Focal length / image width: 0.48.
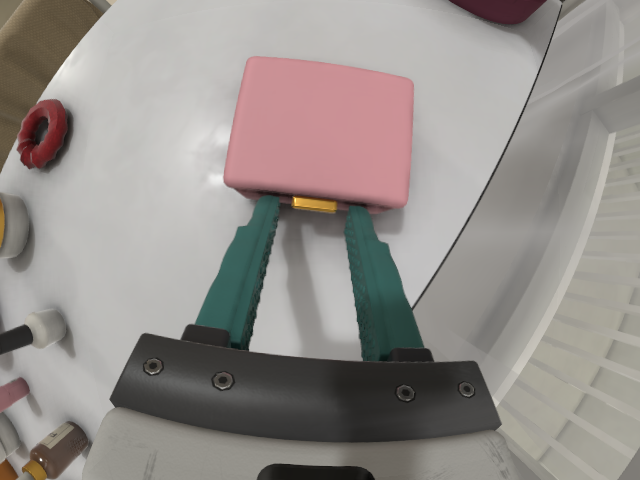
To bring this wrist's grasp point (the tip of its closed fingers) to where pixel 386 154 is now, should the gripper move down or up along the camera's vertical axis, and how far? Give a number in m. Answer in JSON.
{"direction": "up", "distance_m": 0.031}

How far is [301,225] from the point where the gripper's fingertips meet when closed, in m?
0.040

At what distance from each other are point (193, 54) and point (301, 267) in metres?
0.190

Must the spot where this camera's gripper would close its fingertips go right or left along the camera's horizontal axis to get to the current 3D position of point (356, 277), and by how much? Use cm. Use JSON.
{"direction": "right", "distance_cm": 1.9}

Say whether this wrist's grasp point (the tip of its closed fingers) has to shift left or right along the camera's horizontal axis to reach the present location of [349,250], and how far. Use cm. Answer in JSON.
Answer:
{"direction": "right", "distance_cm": 1.8}

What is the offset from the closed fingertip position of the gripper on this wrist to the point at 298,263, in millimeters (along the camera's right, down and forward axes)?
(-11, 30, 39)

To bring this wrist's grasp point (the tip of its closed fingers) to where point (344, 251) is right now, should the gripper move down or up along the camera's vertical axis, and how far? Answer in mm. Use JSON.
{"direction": "down", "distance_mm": 22}

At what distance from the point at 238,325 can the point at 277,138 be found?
10.4 cm

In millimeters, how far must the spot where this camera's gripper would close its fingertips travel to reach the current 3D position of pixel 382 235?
65

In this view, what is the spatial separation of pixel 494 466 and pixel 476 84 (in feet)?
0.886

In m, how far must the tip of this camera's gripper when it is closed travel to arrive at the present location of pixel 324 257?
0.048

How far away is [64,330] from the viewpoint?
0.188m

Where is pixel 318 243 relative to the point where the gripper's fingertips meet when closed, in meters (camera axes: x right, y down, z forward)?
(0.003, 0.016, 0.040)

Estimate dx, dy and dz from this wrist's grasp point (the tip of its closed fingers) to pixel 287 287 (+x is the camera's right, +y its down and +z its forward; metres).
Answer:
(-0.018, 0.046, 0.039)

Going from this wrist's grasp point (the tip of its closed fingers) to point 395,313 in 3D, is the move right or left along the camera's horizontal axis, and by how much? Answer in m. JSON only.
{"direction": "right", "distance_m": 0.028}

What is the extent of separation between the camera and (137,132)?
0.197 m

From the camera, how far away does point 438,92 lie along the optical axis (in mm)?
214

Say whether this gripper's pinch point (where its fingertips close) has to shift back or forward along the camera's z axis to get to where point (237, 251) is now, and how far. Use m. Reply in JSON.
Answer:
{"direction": "back", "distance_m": 0.057}

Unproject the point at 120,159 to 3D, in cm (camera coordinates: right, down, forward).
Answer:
(-15.5, -6.2, 19.6)

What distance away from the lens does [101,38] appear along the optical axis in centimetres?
19.2
